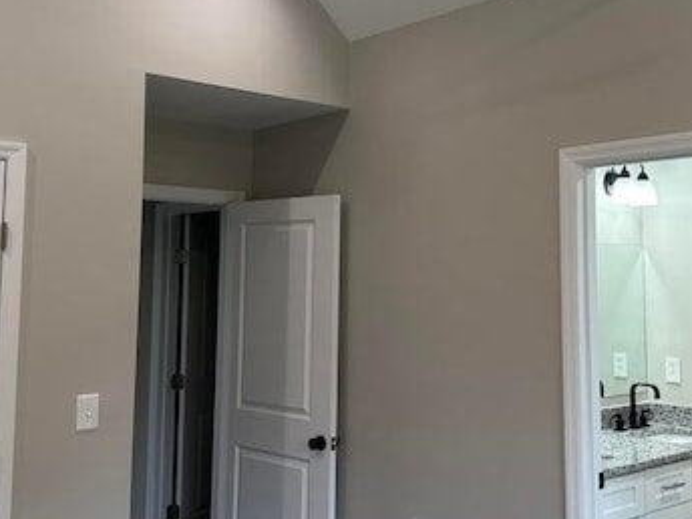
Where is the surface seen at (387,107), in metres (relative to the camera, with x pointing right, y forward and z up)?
(0.19, 3.73, 0.69)

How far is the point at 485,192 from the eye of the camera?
3.29 metres

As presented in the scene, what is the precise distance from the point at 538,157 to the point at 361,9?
45.8 inches

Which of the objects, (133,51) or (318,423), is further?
(318,423)

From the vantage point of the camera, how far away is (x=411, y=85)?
11.9 feet

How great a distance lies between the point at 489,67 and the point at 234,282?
1769mm

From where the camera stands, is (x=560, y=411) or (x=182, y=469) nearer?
(x=560, y=411)

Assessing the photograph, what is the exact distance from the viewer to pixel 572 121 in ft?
9.74

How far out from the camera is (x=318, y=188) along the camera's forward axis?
13.5 ft

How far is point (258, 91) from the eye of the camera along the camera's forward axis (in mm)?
3507

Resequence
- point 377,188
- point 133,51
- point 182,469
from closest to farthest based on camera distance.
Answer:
point 133,51, point 377,188, point 182,469

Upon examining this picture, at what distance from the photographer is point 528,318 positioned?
311 centimetres

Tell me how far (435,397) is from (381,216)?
846mm

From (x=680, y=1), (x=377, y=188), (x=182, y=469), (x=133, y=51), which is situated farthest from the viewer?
(x=182, y=469)

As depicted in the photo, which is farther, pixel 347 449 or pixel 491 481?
pixel 347 449

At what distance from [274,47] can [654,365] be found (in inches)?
103

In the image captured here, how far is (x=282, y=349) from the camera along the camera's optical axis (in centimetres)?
404

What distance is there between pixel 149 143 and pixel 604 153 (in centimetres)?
222

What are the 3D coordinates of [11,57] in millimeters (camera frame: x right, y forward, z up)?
(-1138, 2849, 690)

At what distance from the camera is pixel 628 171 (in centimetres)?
419

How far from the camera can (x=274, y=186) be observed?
14.4 ft

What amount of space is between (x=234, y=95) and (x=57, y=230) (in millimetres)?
997

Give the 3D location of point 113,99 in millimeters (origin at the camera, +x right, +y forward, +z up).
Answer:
(-854, 3076, 591)
